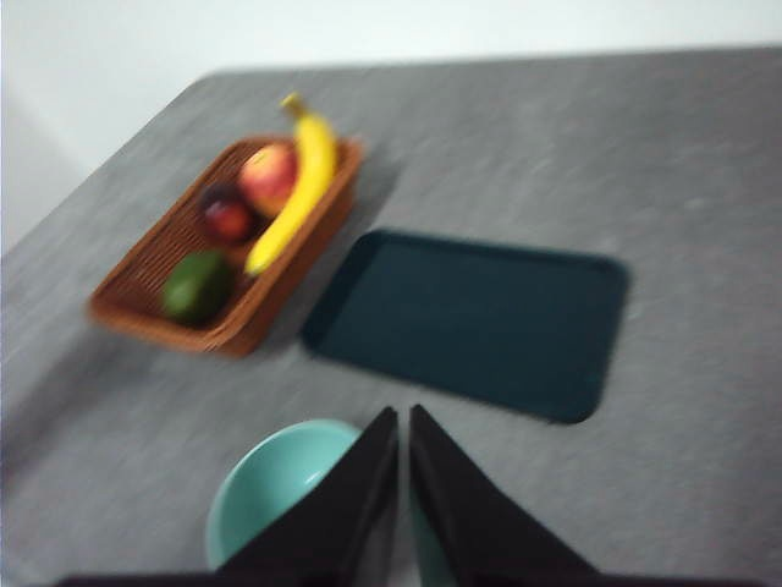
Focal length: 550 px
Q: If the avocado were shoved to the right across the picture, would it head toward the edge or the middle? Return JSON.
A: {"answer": "the middle"}
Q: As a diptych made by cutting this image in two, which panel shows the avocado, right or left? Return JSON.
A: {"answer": "left"}
